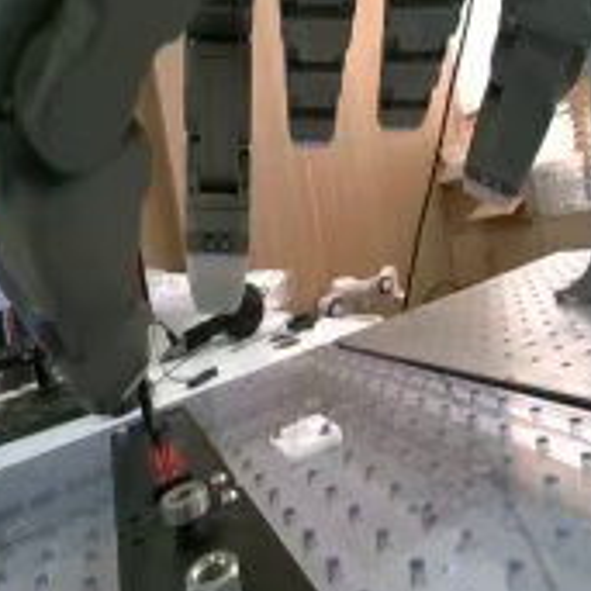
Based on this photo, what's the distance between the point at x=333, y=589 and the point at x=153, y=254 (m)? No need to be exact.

Around 2.69 m, point to point.

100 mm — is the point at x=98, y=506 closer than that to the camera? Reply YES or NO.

NO

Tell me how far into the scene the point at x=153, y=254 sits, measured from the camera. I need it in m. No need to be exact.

Looks like 2.73 m.

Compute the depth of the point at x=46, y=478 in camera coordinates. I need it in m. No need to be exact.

It's about 0.38 m away.

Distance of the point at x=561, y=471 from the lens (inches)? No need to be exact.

About 8 in from the camera.

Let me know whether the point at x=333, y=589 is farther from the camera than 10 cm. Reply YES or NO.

YES

